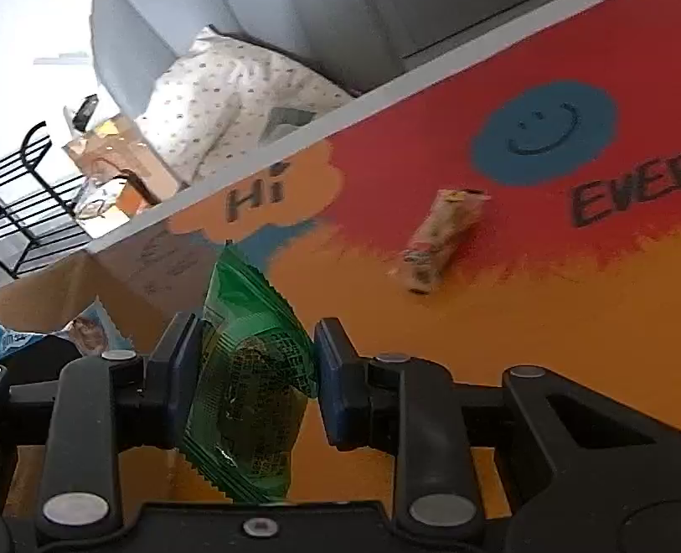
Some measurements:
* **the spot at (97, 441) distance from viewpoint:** 71 mm
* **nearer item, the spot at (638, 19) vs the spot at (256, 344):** the spot at (256, 344)
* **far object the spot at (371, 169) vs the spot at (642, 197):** the spot at (371, 169)
